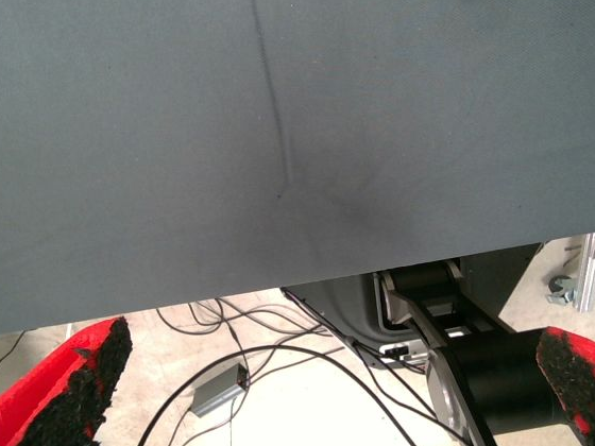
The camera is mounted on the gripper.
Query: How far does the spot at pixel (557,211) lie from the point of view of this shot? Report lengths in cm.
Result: 27.7 cm
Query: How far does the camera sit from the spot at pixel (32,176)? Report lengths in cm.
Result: 25.0 cm
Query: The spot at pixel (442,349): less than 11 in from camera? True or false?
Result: False
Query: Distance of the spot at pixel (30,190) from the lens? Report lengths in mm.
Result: 253 mm
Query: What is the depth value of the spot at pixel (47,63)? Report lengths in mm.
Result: 225 mm
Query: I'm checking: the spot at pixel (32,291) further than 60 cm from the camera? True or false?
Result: False
